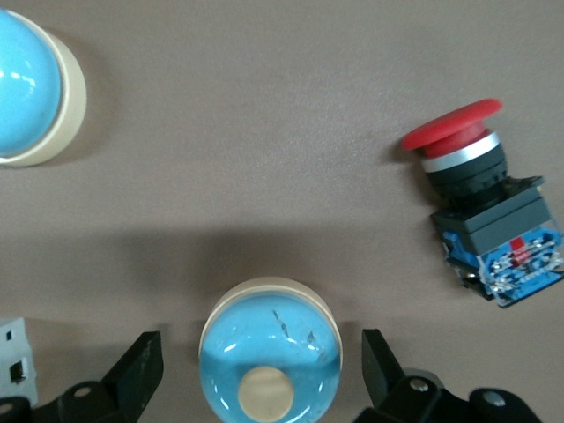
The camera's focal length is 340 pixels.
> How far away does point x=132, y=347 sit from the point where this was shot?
132 mm
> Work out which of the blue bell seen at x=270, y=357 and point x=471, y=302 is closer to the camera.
the blue bell seen at x=270, y=357
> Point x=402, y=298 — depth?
161 mm
